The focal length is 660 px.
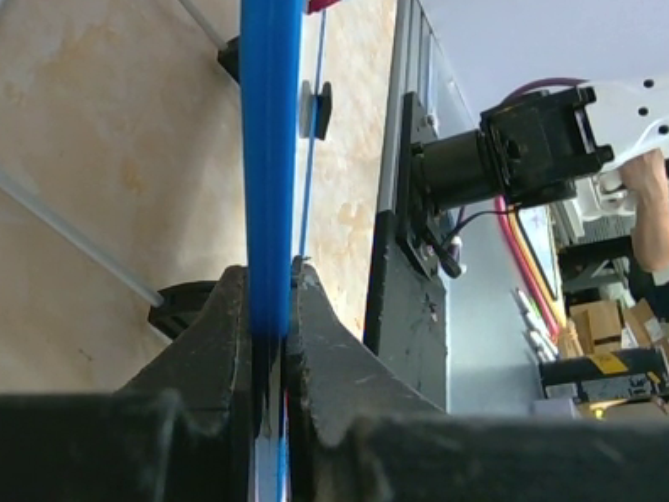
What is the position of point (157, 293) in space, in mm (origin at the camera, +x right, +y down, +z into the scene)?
(-65, 16, 241)

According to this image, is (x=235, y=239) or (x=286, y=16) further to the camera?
(x=235, y=239)

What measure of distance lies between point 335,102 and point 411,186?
114 mm

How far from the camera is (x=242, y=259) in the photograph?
1.036 feet

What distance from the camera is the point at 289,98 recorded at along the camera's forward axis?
2.68 inches

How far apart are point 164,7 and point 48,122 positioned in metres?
0.11

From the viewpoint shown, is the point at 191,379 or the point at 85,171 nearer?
the point at 191,379

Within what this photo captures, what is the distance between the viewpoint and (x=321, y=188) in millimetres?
421

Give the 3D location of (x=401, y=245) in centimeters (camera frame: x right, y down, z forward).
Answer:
(5.0, -0.5, 51.9)

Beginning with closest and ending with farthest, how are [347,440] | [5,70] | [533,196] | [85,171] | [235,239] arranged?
1. [347,440]
2. [5,70]
3. [85,171]
4. [235,239]
5. [533,196]

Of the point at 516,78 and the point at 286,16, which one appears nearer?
the point at 286,16

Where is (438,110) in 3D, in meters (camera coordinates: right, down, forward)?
(0.116, -0.158, 0.746)

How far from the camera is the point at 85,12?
244 millimetres

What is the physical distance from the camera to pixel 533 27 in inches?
32.12

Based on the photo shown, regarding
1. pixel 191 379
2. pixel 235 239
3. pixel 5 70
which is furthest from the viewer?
pixel 235 239

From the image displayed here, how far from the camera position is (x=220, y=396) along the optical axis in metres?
0.08

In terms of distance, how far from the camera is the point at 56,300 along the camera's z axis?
207 mm

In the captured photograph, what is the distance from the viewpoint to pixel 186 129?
29.4 centimetres

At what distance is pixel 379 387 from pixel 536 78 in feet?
2.84

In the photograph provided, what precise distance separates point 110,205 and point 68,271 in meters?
0.04

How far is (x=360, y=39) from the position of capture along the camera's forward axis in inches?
22.33

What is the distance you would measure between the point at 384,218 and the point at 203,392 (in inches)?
17.14

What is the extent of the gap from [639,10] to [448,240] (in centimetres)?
44.0
